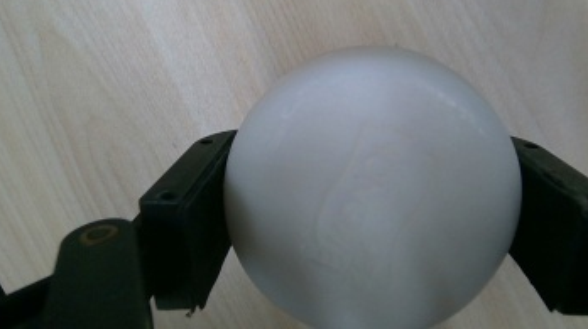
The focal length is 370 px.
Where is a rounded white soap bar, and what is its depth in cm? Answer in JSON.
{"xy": [372, 186], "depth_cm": 6.8}
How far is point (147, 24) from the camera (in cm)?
14.0
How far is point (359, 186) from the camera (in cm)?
6.8
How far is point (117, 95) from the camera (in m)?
0.14
